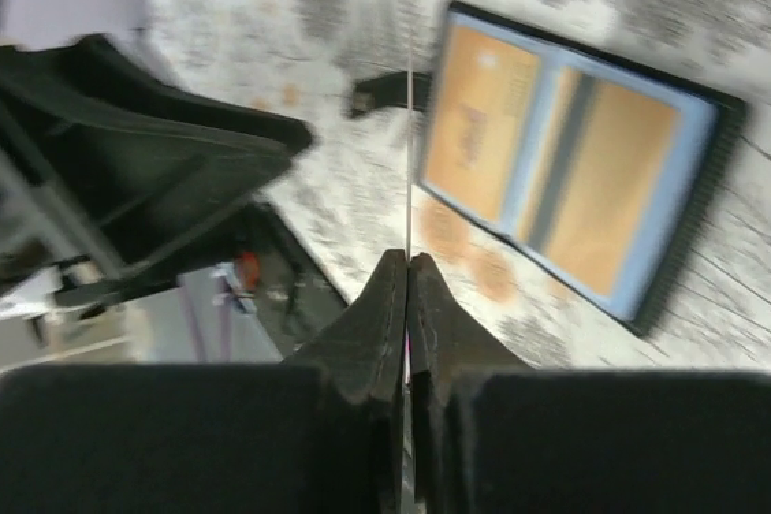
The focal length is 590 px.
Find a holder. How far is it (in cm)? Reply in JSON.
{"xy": [723, 152], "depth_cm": 20.7}
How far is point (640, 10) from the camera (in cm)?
22.7
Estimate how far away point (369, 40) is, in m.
0.356
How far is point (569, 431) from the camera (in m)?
0.032
